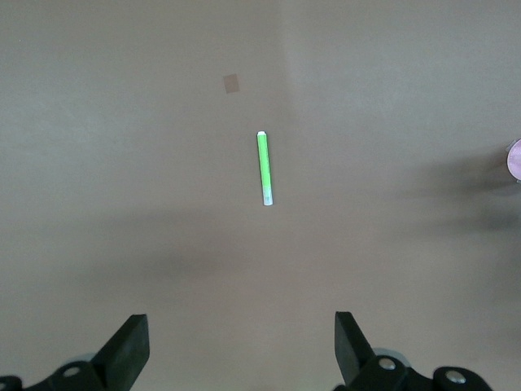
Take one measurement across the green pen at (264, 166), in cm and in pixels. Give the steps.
True size ≈ 13.5 cm
Edges: (261, 131), (268, 206)
Size in pixels = √((268 − 261)² + (206 − 131)²) = 75 px
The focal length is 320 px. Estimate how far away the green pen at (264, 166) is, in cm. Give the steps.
Depth = focal length × true size ÷ size in pixels = 320 × 13.5 ÷ 75 = 57.6 cm
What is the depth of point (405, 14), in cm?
52.5
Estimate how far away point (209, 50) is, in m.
0.54
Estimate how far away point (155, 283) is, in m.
0.61
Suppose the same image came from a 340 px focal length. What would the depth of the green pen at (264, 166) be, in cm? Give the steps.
Depth = focal length × true size ÷ size in pixels = 340 × 13.5 ÷ 75 = 61.2 cm
